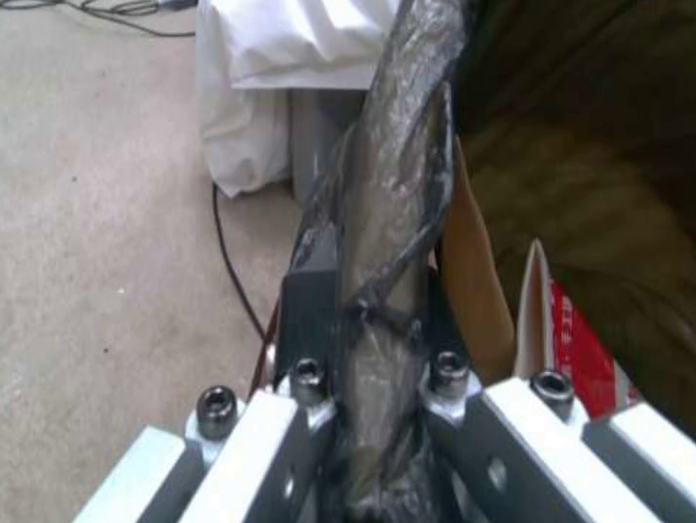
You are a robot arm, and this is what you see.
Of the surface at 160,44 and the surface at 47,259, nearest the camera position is the surface at 47,259.
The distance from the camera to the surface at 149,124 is 89.6 centimetres.
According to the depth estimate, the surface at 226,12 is 53.2 centimetres from the camera.
